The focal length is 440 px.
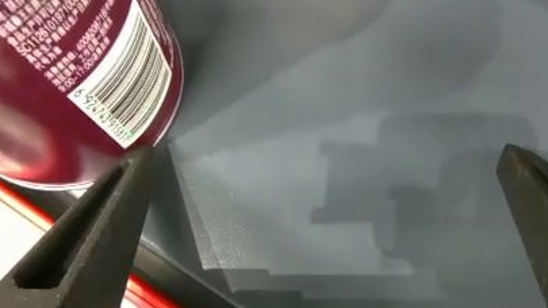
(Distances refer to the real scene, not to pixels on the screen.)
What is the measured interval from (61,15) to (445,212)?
0.11 m

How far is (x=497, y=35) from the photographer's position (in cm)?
14.8

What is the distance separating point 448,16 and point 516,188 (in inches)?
2.63

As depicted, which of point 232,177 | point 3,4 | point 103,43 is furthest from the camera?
point 232,177

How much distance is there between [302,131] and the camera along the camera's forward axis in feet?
0.45

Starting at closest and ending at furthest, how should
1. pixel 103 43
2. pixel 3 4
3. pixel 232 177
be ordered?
pixel 3 4
pixel 103 43
pixel 232 177

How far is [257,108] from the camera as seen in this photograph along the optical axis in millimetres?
139

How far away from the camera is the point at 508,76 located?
0.14 m

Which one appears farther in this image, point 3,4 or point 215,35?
point 215,35

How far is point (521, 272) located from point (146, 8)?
0.12 meters

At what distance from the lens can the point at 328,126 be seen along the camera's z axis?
137 millimetres

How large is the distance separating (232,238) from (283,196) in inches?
0.75

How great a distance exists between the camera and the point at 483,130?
0.453ft

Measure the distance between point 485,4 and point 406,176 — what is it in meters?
0.07

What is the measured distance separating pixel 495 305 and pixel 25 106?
0.13 m

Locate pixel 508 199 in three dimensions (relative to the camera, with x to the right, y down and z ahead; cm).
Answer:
(6.4, 1.3, 11.9)

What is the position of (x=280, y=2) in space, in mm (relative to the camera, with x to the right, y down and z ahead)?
(3, -50, 151)

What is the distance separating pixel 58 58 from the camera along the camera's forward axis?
0.289ft

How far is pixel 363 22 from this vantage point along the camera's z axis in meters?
0.15

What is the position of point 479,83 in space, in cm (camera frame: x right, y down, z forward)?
(6.7, -2.3, 14.3)

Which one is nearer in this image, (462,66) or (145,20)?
(145,20)

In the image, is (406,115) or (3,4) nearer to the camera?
(3,4)

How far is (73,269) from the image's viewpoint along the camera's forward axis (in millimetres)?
81
